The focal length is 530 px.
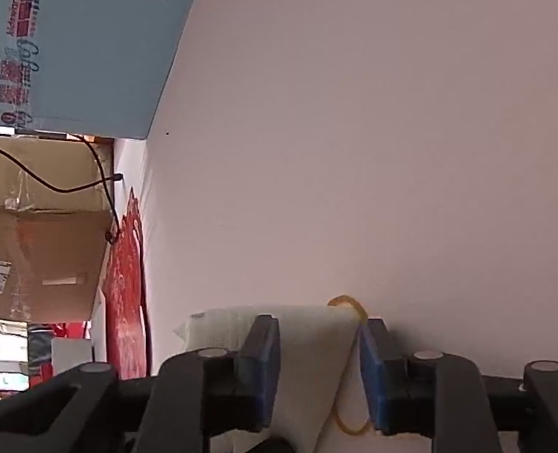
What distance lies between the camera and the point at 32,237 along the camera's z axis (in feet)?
2.456

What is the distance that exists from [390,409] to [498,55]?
0.302 feet

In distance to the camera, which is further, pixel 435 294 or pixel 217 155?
pixel 217 155

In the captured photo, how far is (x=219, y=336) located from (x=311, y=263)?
6.7 cm

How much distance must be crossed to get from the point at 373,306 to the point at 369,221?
1.12 inches

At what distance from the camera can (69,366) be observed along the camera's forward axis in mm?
850

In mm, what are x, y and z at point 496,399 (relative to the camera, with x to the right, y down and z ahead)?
(37, 31, 85)

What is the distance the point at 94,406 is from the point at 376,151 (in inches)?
5.01

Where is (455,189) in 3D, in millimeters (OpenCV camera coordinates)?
(48, -10, 141)

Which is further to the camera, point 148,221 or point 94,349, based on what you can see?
point 94,349

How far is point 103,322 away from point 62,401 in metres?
0.689

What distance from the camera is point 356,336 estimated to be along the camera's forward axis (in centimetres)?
17.2

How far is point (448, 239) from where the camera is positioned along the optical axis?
0.470 feet

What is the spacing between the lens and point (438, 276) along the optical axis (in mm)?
147

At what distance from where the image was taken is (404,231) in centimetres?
16.1

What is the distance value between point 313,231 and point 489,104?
0.099 metres

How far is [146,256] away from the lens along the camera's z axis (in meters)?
0.518

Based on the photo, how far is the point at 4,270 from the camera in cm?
80.7

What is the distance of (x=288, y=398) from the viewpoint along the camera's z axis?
0.178 meters

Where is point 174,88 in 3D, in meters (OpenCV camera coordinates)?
(-0.092, -0.119, 0.454)

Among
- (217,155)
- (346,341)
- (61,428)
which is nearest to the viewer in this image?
(61,428)

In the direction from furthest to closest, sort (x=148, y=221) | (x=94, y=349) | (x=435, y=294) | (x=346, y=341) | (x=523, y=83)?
(x=94, y=349), (x=148, y=221), (x=346, y=341), (x=435, y=294), (x=523, y=83)
